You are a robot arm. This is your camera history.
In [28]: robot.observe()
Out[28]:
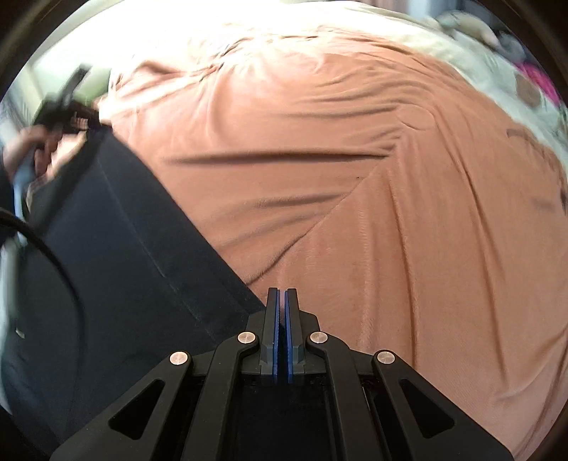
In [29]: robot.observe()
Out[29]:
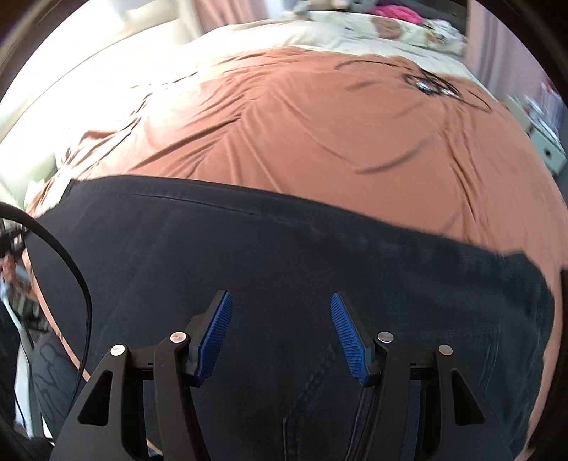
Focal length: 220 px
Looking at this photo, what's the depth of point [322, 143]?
approx. 14.1 inches
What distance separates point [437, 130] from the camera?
approx. 13.1 inches
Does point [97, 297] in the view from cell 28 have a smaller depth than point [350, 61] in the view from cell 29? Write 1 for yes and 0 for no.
1
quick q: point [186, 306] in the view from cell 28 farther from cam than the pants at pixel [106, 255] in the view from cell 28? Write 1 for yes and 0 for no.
0
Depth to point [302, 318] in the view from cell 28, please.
approx. 3.8 inches
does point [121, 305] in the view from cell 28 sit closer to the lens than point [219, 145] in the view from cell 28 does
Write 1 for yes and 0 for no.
1
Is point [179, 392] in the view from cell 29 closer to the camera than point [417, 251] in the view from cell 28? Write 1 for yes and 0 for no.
1
